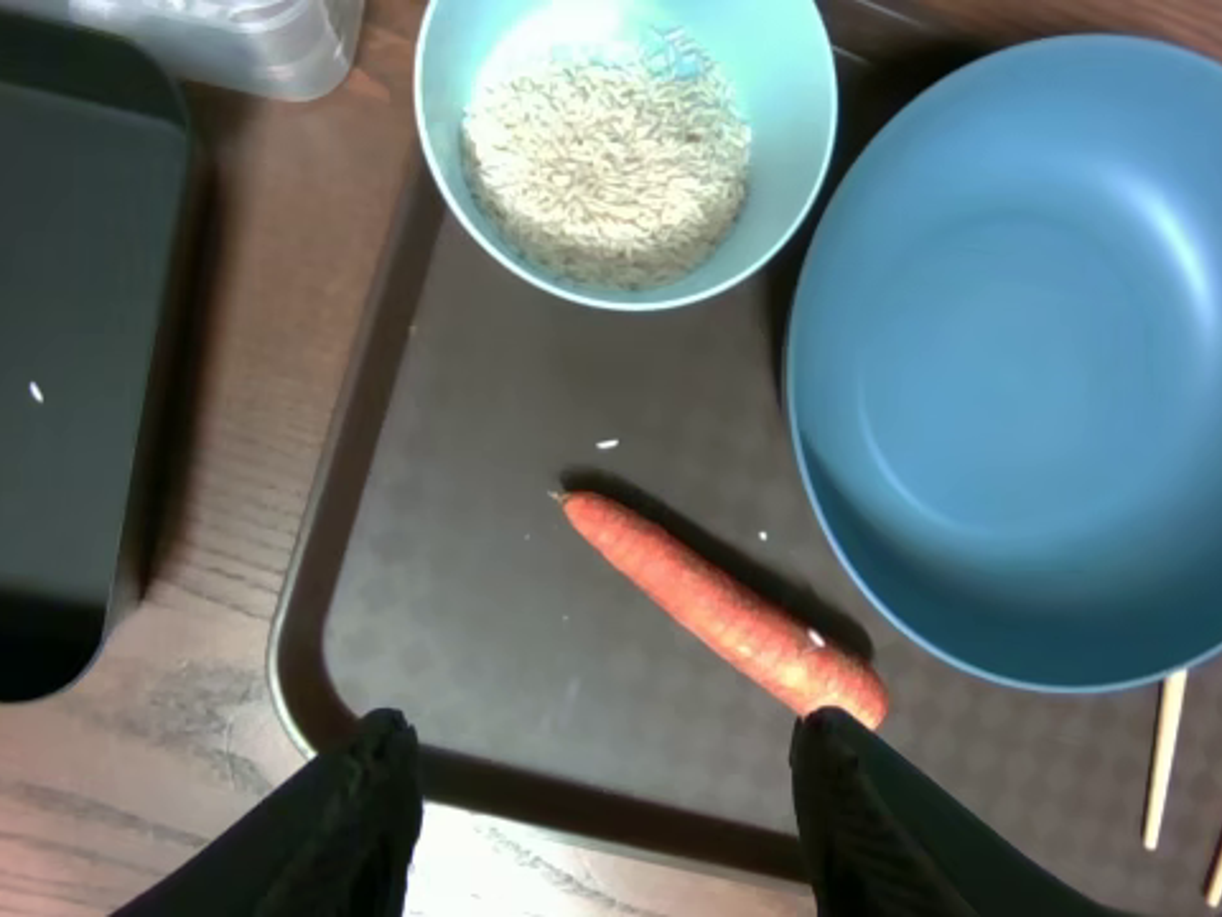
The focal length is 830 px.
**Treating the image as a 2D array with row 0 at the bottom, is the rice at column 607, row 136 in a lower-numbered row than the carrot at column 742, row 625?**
no

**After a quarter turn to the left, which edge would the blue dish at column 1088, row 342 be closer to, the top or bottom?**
top

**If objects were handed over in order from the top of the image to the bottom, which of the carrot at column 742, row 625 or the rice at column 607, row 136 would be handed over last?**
the carrot

